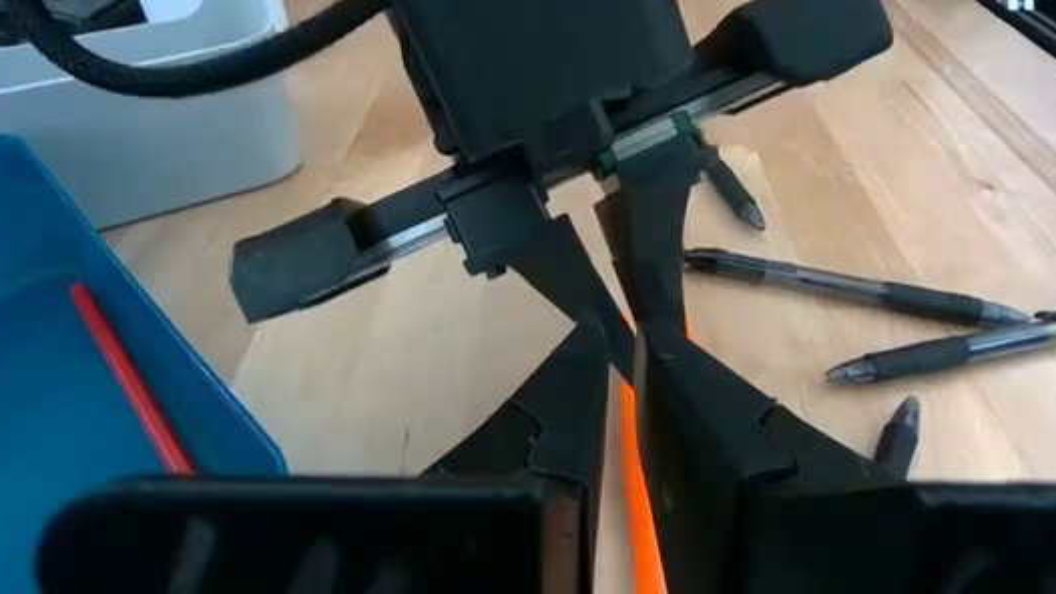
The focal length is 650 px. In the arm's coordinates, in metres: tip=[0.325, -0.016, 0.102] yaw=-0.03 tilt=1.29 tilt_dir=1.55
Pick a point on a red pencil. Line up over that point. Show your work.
Red pencil: pixel (161, 434)
Where the gripper would land: below the picture
Error right in the picture ≈ -0.151 m
Error up in the picture ≈ 0.062 m
Picture right, in the arm's axes = (cos(yaw), sin(yaw)) = (cos(-0.03), sin(-0.03)) = (1.000, -0.030)
Picture up, in the arm's axes = (-sin(yaw), cos(yaw)) = (0.030, 1.000)
Move = error right × picture right + error up × picture up = -0.151 × (1.000, -0.030) + 0.062 × (0.030, 1.000) = (-0.149, 0.067) m
New position = tip + move = (0.325, -0.016) + (-0.149, 0.067) = (0.176, 0.051) m
Distance to move = √((-0.149)² + 0.067²) = 0.163 m
Lined up before moving (within 0.02 m)? 0.163 ≥ 0.02, so no
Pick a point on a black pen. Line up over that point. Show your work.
Black pen: pixel (910, 300)
Where the gripper would land: below the picture
Error right in the picture ≈ 0.126 m
Error up in the picture ≈ 0.120 m
Picture right, in the arm's axes = (cos(yaw), sin(yaw)) = (cos(-0.03), sin(-0.03)) = (1.000, -0.030)
Picture up, in the arm's axes = (-sin(yaw), cos(yaw)) = (0.030, 1.000)
Move = error right × picture right + error up × picture up = 0.126 × (1.000, -0.030) + 0.120 × (0.030, 1.000) = (0.130, 0.116) m
New position = tip + move = (0.325, -0.016) + (0.130, 0.116) = (0.455, 0.100) m
Distance to move = √(0.130² + 0.116²) = 0.174 m
Lined up before moving (within 0.02 m)? 0.174 ≥ 0.02, so no
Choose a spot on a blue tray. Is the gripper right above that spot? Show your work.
Blue tray: pixel (27, 430)
Where the gripper would land: below the picture
Error right in the picture ≈ -0.207 m
Error up in the picture ≈ 0.069 m
Picture right, in the arm's axes = (cos(yaw), sin(yaw)) = (cos(-0.03), sin(-0.03)) = (1.000, -0.030)
Picture up, in the arm's axes = (-sin(yaw), cos(yaw)) = (0.030, 1.000)
Move = error right × picture right + error up × picture up = -0.207 × (1.000, -0.030) + 0.069 × (0.030, 1.000) = (-0.205, 0.075) m
New position = tip + move = (0.325, -0.016) + (-0.205, 0.075) = (0.120, 0.059) m
Distance to move = √((-0.205)² + 0.075²) = 0.218 m
Lined up (within 0.02 m)? 0.218 ≥ 0.02, so no
